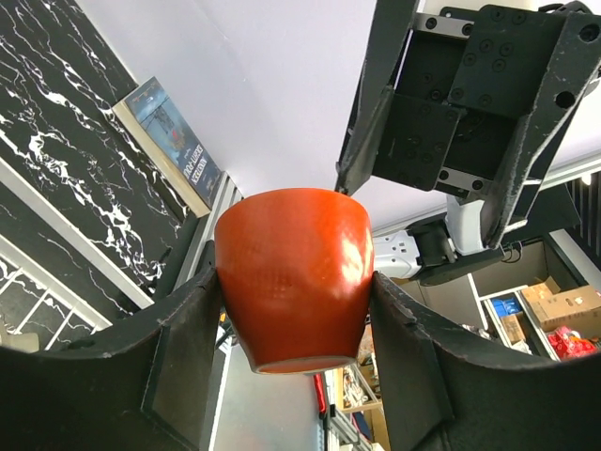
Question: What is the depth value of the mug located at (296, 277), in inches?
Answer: 4.6

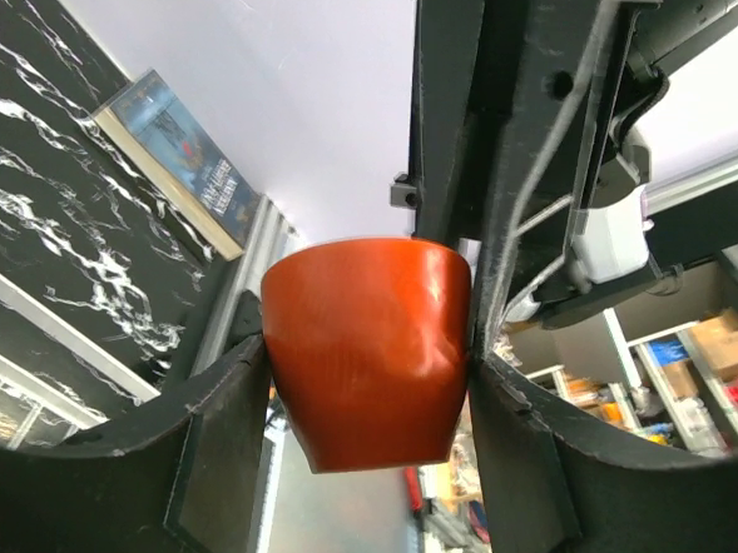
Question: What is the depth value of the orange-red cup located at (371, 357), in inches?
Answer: 4.6

